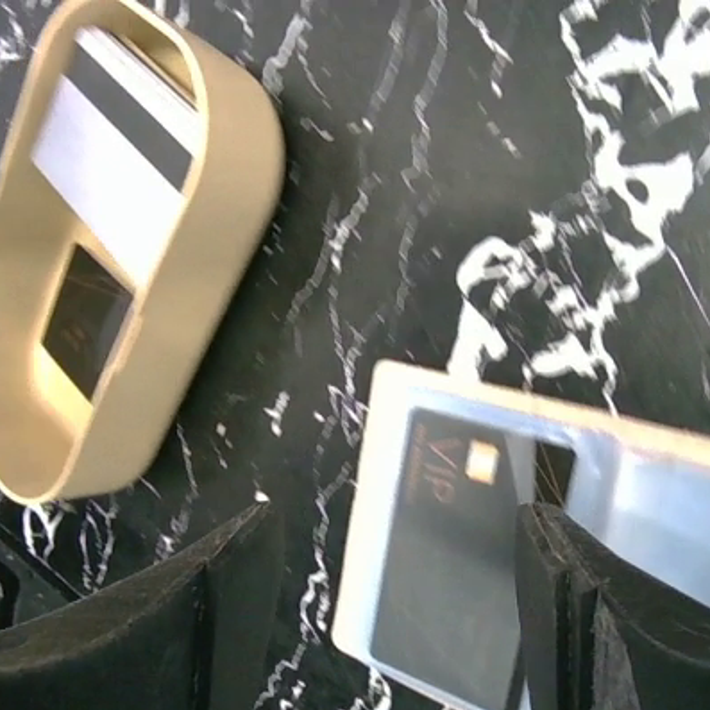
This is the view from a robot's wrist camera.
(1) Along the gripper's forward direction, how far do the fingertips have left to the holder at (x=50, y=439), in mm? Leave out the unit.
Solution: 119
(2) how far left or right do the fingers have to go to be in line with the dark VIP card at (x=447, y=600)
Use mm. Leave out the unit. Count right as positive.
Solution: 12
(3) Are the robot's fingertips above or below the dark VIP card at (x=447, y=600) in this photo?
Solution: above
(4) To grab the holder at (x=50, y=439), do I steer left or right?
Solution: left
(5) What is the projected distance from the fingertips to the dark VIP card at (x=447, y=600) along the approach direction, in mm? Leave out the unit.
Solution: 16
